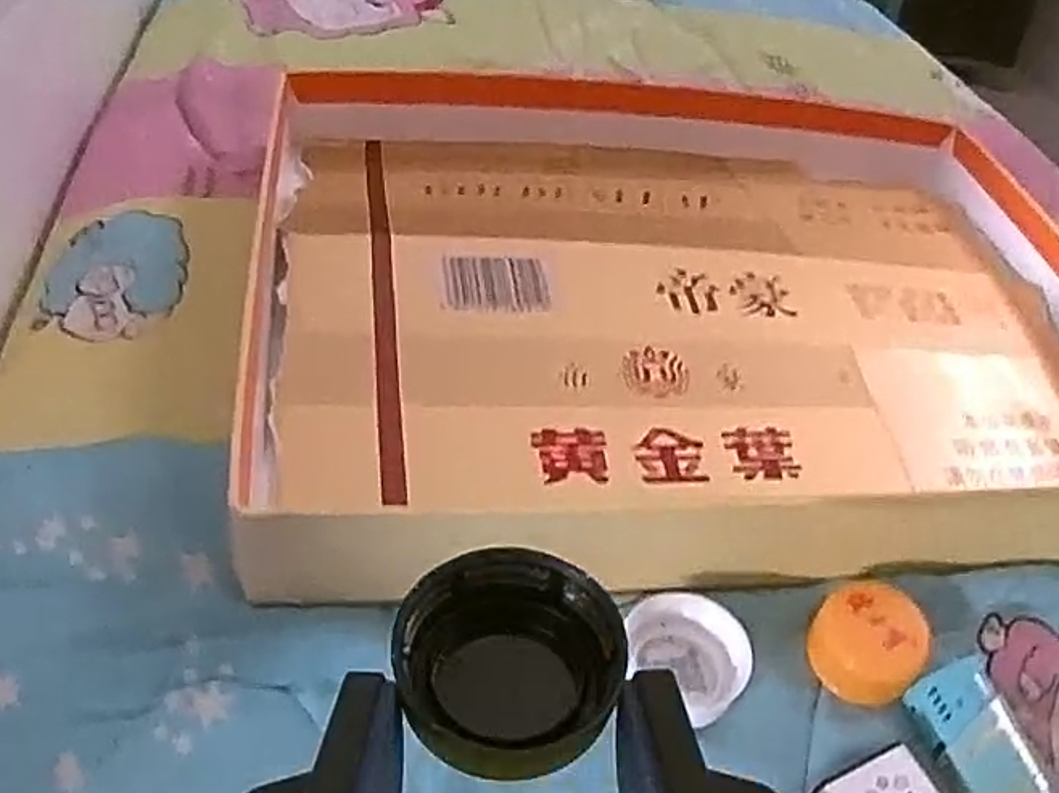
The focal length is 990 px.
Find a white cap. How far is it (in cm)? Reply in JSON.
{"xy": [681, 631], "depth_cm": 22.1}
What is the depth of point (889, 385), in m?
0.300
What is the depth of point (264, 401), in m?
0.258
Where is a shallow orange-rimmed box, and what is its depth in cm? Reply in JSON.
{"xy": [404, 515], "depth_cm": 20.1}
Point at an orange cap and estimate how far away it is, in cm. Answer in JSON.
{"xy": [868, 631], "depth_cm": 21.8}
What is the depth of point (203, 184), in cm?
34.9
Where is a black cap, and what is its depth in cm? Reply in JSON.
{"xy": [510, 653], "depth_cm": 12.9}
